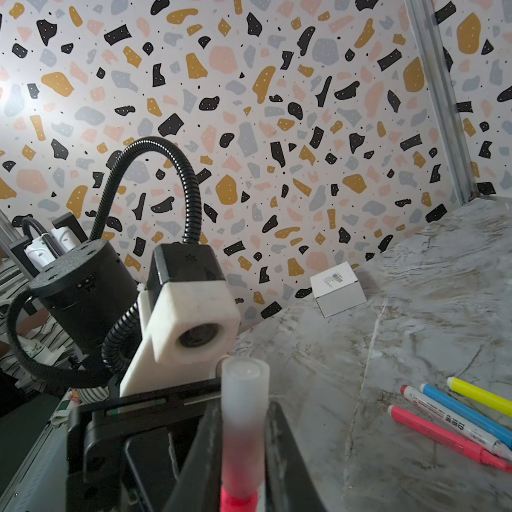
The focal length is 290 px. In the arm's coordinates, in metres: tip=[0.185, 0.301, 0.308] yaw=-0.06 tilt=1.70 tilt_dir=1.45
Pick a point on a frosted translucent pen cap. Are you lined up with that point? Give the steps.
Frosted translucent pen cap: at (244, 398)
Going straight down, the gripper lands at: (246, 418)
Gap right in the picture: about 0.007 m
Gap up in the picture: about -0.010 m, after correcting for the viewing angle (in raw pixels, the point is above the landing spot)
Picture right, in the arm's axes = (cos(yaw), sin(yaw)) = (cos(-0.06), sin(-0.06)) = (0.998, -0.060)
Picture up, in the arm's axes = (-sin(yaw), cos(yaw)) = (0.060, 0.998)
Move = gap right * picture right + gap up * picture up = 0.007 * (0.998, -0.060) + (-0.010) * (0.060, 0.998) = (0.006, -0.010) m
Goal = tip + move = (0.185, 0.301) + (0.006, -0.010) = (0.191, 0.291) m
Distance to move = sqrt(0.006^2 + (-0.010)^2) = 0.012 m
Lined up (within 0.02 m)? 0.012 < 0.02, so yes
